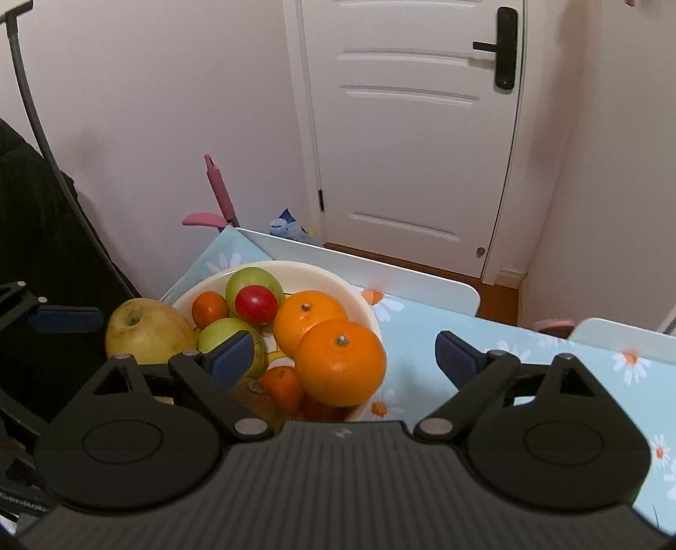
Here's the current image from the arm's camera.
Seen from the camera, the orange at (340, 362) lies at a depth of 0.182 metres.
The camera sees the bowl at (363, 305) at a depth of 0.261 metres.
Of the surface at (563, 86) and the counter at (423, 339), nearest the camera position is the counter at (423, 339).
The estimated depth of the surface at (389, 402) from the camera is 0.230 metres.
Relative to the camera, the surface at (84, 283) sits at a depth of 0.421 metres.
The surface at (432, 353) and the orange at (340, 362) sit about 0.113 metres from each other.
